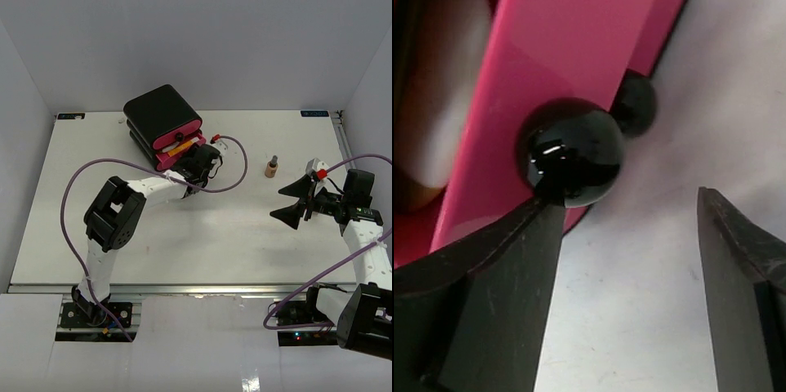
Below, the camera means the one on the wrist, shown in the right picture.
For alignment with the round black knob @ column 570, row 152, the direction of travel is left.
